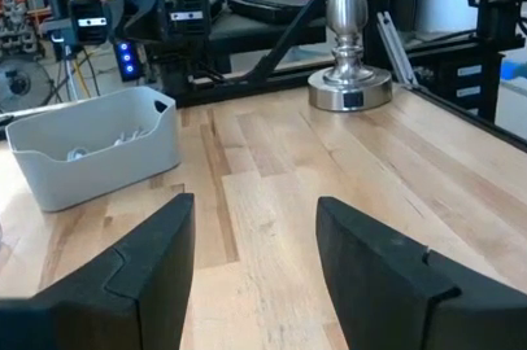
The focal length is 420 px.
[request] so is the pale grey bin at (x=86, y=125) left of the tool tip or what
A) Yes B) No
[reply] A) Yes
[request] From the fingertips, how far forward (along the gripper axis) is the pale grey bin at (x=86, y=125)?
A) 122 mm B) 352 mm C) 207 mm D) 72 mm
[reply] B) 352 mm
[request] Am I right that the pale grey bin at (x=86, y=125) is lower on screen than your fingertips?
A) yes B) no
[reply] B) no
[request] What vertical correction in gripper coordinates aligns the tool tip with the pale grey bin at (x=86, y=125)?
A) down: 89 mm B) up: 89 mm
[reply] A) down: 89 mm
